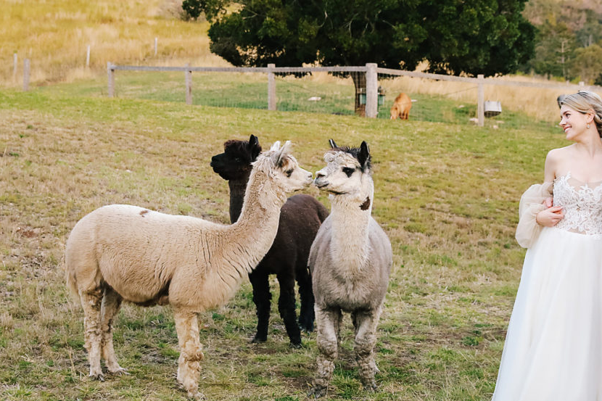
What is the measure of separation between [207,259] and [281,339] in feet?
5.75

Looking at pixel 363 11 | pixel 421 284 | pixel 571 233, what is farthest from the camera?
pixel 363 11

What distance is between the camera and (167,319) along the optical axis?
6.99 metres

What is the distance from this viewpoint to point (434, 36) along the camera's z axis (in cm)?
2003

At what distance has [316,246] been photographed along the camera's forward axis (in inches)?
231

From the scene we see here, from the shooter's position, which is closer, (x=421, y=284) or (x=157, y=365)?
(x=157, y=365)

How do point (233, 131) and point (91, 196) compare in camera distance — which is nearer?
point (91, 196)

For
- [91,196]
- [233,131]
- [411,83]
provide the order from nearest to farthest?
[91,196]
[233,131]
[411,83]

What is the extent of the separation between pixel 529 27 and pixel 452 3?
412 cm

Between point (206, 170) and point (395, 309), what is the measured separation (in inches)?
225

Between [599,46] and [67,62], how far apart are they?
1795 inches

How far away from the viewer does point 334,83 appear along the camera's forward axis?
24.0 meters

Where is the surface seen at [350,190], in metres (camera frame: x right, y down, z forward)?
(0.36, -0.08, 4.97)

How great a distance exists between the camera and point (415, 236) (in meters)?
10.5

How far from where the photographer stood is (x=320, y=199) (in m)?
11.3

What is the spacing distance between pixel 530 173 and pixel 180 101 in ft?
33.4

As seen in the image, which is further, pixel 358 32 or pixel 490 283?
pixel 358 32

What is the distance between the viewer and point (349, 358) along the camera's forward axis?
20.0ft

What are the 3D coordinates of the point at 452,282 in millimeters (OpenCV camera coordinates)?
(1938, 1046, 8792)

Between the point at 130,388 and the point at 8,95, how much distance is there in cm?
1446

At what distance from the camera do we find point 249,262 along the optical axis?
207 inches

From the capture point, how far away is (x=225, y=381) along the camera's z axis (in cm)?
543

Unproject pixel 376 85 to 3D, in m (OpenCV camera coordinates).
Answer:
(1.99, -3.05, 18.08)
